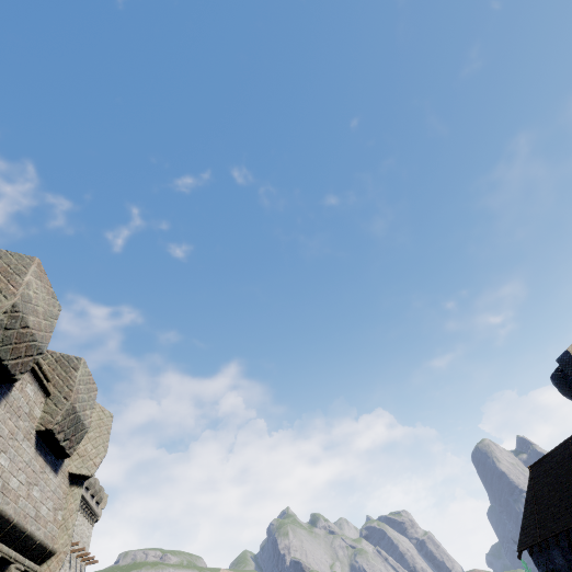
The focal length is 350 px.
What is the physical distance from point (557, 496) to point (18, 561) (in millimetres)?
36515

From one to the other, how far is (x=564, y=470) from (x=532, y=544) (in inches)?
279

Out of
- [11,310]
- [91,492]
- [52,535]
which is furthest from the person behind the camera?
[91,492]

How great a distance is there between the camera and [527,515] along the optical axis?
2981cm

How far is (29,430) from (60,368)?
63.6 inches

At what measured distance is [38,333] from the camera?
6.61 meters

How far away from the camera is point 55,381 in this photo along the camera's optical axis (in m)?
8.20

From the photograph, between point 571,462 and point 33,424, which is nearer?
point 33,424

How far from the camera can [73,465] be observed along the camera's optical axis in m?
8.90

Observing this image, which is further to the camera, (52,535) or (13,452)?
(52,535)

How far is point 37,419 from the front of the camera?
24.6 feet

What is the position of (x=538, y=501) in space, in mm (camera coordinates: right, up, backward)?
(22637, -19291, -29077)

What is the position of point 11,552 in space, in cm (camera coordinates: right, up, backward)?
(-478, -473, -642)

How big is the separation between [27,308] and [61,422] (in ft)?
9.51

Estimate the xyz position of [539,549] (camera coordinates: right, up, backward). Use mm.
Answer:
(21332, -22135, -27164)

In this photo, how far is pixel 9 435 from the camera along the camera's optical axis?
21.3 feet

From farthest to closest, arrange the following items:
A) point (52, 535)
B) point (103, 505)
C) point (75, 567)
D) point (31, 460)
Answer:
1. point (103, 505)
2. point (75, 567)
3. point (52, 535)
4. point (31, 460)

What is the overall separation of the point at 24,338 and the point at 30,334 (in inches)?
4.5

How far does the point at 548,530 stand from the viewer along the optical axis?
26.7 metres

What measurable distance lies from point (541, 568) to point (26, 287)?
41579 mm

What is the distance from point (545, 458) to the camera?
3019 cm

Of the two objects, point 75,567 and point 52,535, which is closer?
point 52,535

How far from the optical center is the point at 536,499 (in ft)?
96.7
